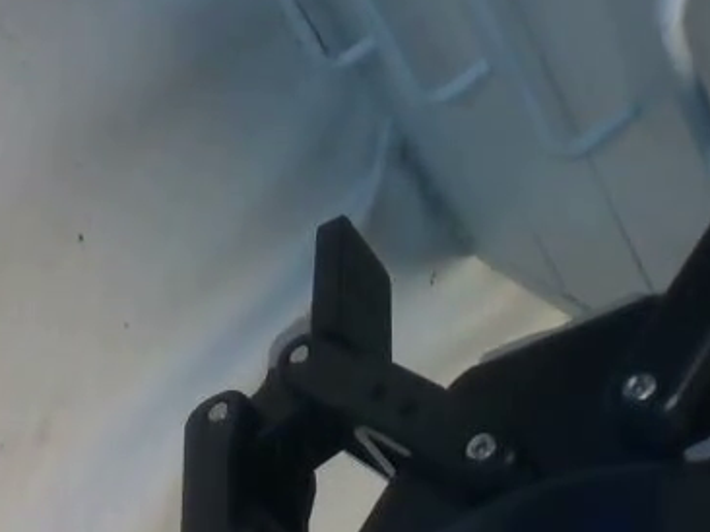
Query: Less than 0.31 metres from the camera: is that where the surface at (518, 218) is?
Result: no
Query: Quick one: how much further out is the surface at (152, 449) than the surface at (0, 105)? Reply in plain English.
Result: Estimated 0.071 metres.
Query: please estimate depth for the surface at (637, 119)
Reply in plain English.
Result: Looks like 0.317 metres.
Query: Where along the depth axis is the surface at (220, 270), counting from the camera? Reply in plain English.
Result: Estimated at 0.517 metres.
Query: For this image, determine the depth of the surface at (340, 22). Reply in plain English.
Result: Approximately 0.471 metres.
